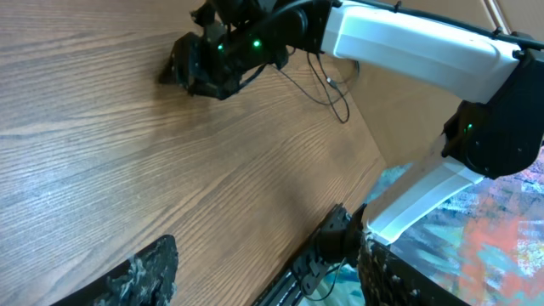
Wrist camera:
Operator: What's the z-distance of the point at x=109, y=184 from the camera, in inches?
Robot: 14.2 inches
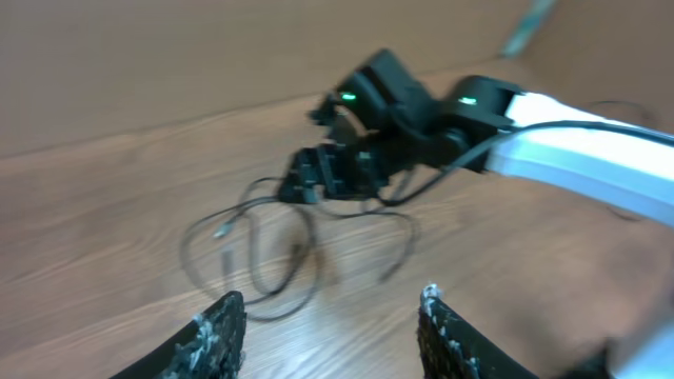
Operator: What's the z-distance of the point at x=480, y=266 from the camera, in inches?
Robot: 26.1 inches
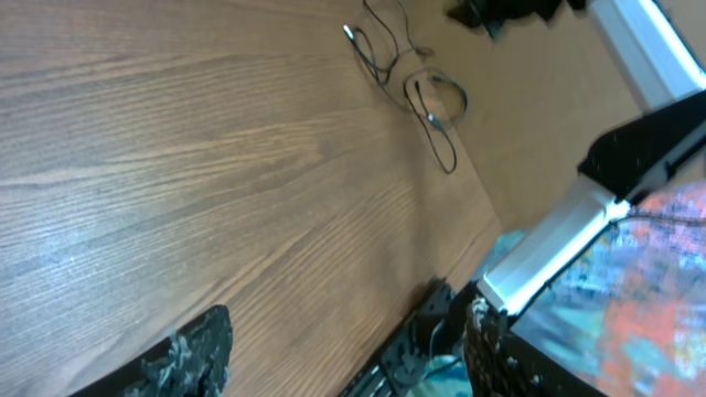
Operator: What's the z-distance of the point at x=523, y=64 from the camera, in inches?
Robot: 33.7 inches
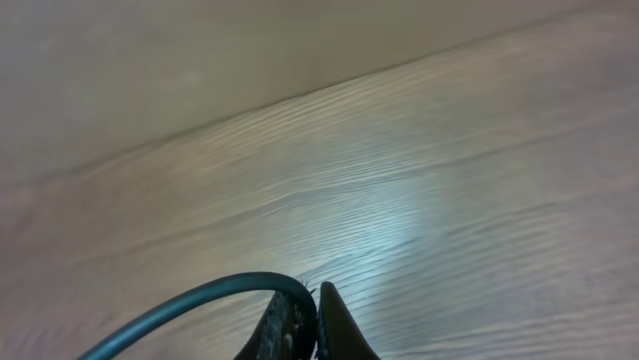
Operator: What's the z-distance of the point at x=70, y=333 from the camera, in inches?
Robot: 18.5 inches
